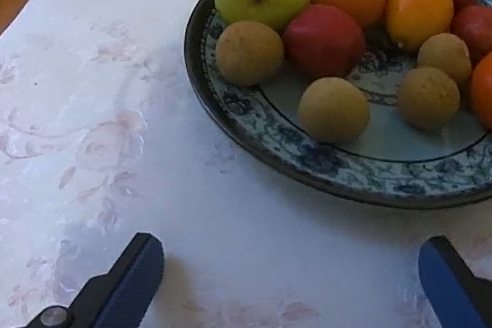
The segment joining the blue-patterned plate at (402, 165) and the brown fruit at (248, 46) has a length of 7.0 centimeters.
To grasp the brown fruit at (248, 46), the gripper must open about 2.5 centimeters.
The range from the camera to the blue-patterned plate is 13.2 centimeters.
